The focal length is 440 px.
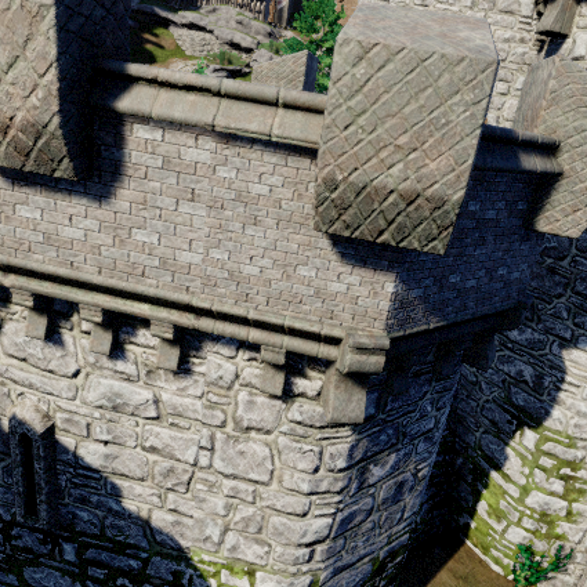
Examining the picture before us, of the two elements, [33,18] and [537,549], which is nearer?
[33,18]

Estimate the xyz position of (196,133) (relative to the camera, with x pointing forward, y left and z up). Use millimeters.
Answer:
(4730, 1034, 1754)

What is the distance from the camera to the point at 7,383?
7.45 meters

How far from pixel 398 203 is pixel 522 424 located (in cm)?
920

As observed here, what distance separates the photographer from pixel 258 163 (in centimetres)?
472

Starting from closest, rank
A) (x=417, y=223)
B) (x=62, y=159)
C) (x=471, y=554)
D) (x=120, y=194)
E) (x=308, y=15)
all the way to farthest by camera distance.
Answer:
(x=417, y=223) → (x=62, y=159) → (x=120, y=194) → (x=471, y=554) → (x=308, y=15)

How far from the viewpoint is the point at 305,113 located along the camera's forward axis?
4440 mm

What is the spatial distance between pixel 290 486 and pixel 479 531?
827 cm

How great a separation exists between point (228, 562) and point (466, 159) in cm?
745

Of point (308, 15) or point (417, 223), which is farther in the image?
point (308, 15)

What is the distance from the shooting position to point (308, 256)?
5027mm

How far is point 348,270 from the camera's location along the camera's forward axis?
500 centimetres

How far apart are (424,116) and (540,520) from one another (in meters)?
11.4

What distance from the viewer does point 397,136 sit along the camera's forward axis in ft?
12.1

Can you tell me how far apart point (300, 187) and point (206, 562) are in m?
6.68

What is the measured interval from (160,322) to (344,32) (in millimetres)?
4080

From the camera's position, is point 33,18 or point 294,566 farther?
point 294,566

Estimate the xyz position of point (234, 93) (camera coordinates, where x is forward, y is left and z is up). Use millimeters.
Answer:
(4477, 608, 2098)

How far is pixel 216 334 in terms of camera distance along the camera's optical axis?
6.25m

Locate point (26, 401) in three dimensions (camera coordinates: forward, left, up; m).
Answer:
(7.47, 4.15, -1.64)

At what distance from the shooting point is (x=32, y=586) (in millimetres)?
9265

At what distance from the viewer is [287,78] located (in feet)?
31.6

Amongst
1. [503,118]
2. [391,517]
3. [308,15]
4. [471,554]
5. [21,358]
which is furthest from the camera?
[308,15]
